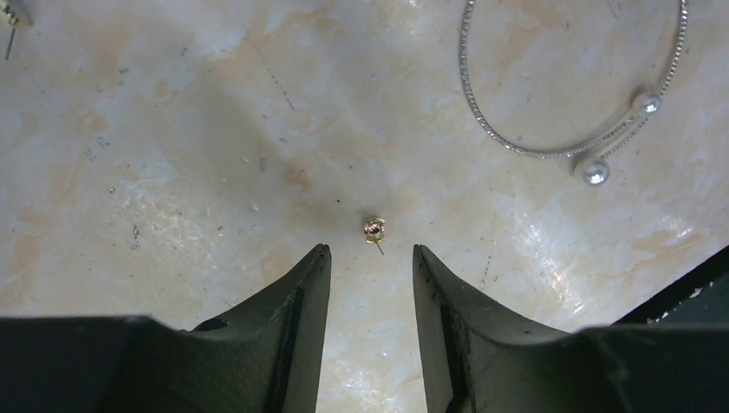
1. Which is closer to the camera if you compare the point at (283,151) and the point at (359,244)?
the point at (283,151)
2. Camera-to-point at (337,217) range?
6.7 in
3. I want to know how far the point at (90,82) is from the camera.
5.2 in
